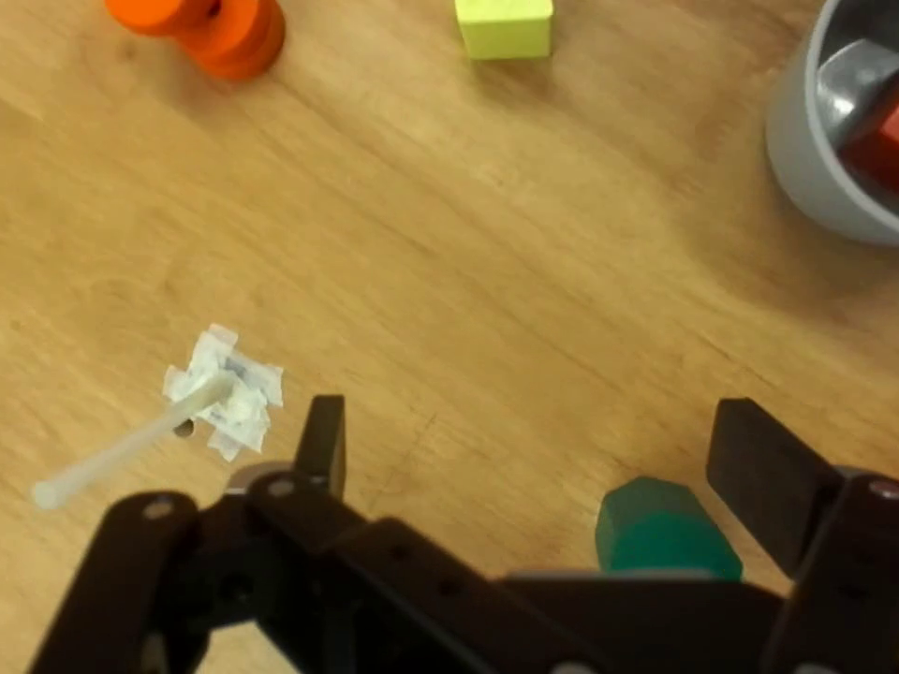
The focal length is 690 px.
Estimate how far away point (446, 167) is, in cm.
24.7
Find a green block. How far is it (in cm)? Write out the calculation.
Location: (518, 43)
Opposite edges: (461, 29), (551, 29)
Size in the image = 551 - 461 = 90 px
Real size ≈ 2.8 cm
Depth = focal length · real size / size in the image = 690 · 2.8 / 90 = 21.5 cm
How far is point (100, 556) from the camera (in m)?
0.097
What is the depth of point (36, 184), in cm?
28.4
